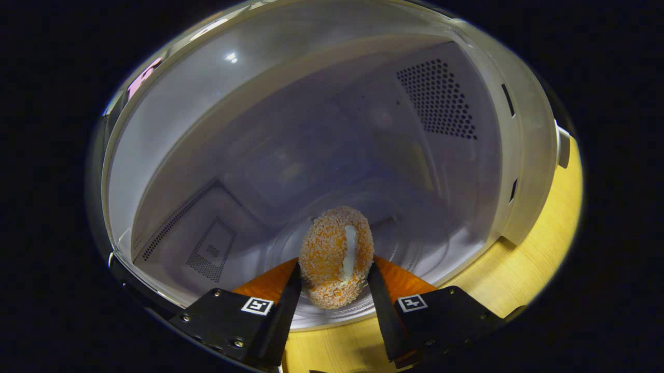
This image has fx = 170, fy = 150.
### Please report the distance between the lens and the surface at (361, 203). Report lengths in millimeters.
258 mm.

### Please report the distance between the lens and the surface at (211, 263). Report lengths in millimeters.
153 mm.

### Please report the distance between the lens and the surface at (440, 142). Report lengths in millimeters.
104 mm.

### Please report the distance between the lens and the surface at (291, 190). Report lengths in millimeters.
317 mm.

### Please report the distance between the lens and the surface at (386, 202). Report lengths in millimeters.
232 mm.

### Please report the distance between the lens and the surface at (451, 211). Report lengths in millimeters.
147 mm.

